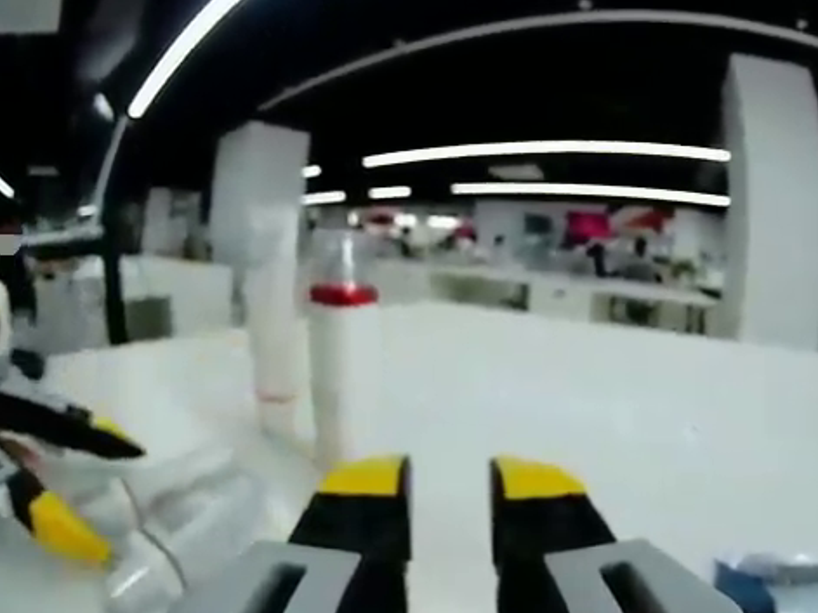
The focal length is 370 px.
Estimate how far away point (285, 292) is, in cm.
26.1
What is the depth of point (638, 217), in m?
4.196
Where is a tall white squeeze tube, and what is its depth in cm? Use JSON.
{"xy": [344, 316], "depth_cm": 22.0}
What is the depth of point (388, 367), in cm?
47.5
